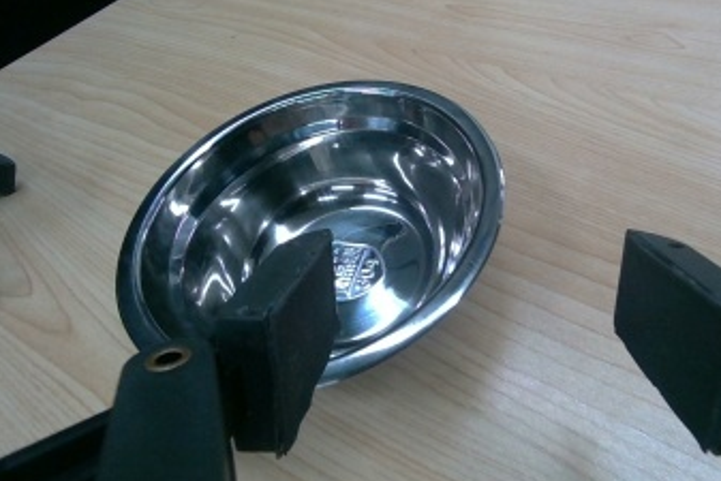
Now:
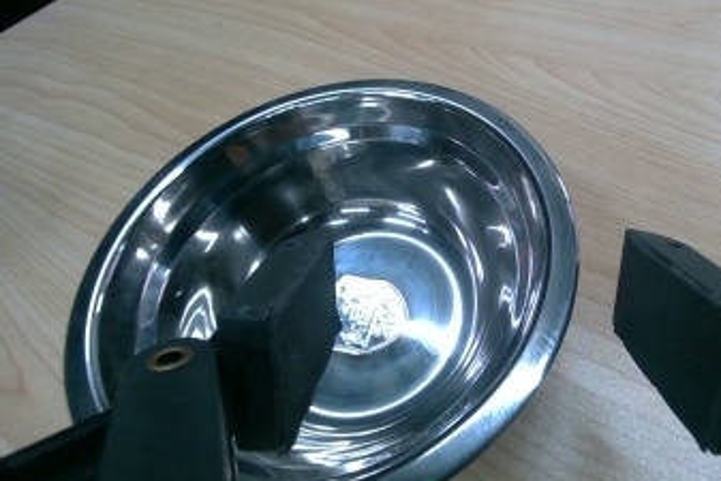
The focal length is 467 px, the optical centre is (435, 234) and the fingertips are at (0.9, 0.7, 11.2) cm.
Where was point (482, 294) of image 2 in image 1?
[441, 253]
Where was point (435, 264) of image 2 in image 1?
[407, 230]
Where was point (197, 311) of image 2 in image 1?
[214, 276]
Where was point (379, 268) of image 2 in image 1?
[361, 234]
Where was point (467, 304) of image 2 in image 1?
[428, 261]
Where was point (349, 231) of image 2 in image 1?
[338, 206]
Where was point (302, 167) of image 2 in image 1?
[299, 153]
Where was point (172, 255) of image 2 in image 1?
[192, 223]
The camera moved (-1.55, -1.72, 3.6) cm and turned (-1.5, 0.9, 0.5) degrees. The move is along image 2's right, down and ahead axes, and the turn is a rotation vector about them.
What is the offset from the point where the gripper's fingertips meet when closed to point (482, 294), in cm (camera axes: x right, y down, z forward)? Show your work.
In image 1: (441, 253)
Lens distortion: small
Without the rotation = (441, 253) rotated by (1.5, -0.9, -0.5) degrees = (434, 241)
Disparity in y = 241 - 294 = -53 px
Pixels from centre = 241 - 234 = 7 px
Depth = (focal length * move down - pixels from centre * move ahead) / disparity = (467 * (-1.72) - 7 * 3.6) / (-53) = (-803.24 - 25.2) / (-53) = -828.44 / (-53) = 15.6 cm
Right of the camera = (x - centre x) * depth / focal length = (482 - 435) * 15.6 / 467 = 1.6 cm
Down from the camera = (y - centre y) * depth / focal length = (294 - 234) * 15.6 / 467 = 2.0 cm
From the fingertips = (right, down, depth) - fingertips = (1.6, 2.0, 15.6) - (0.9, 0.7, 11.2) = (0.7, 1.3, 4.4) cm
Between the fingers? no
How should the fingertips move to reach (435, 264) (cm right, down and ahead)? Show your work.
In image 1: (407, 230)
Lens distortion: small
Without the rotation = (407, 230) rotated by (1.5, -0.9, -0.5) degrees = (400, 218)
Disparity in y = 218 - 264 = -46 px
Pixels from centre = 218 - 234 = -16 px
Depth = (focal length * move down - pixels from centre * move ahead) / disparity = (467 * (-1.72) - (-16) * 3.6) / (-46) = (-803.24 - (-57.6)) / (-46) = -745.64 / (-46) = 16.2 cm
Right of the camera = (x - centre x) * depth / focal length = (435 - 435) * 16.2 / 467 = 0.0 cm
Down from the camera = (y - centre y) * depth / focal length = (264 - 234) * 16.2 / 467 = 1.0 cm
From the fingertips = (right, down, depth) - fingertips = (0.0, 1.0, 16.2) - (0.9, 0.7, 11.2) = (-0.9, 0.3, 5.0) cm
Between the fingers? no
